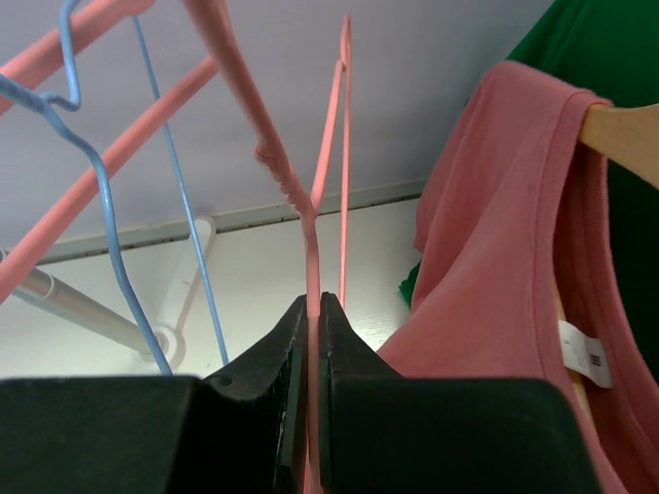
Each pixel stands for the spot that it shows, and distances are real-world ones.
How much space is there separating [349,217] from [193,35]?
31.1cm

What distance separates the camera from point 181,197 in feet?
1.802

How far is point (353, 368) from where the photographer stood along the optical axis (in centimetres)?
8.0

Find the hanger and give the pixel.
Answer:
(311, 257)

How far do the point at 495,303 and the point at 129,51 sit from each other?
368 millimetres

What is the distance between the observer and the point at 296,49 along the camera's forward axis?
389 millimetres

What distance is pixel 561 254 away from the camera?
228 millimetres

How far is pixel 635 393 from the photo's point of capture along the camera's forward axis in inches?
7.01

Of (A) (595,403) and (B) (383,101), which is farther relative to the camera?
(B) (383,101)

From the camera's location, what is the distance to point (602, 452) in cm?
17.3

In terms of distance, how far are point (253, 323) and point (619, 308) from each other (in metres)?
0.415

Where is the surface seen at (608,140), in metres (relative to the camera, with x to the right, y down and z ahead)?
(0.128, -0.051, 0.186)

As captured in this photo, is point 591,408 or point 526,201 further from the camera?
point 526,201

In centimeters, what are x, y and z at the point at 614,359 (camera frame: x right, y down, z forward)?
(13.5, 5.2, 19.2)

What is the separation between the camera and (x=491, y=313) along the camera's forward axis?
27.7cm

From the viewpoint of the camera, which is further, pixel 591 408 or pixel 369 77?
pixel 369 77

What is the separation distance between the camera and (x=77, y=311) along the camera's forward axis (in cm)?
31.4

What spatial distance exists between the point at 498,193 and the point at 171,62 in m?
0.310
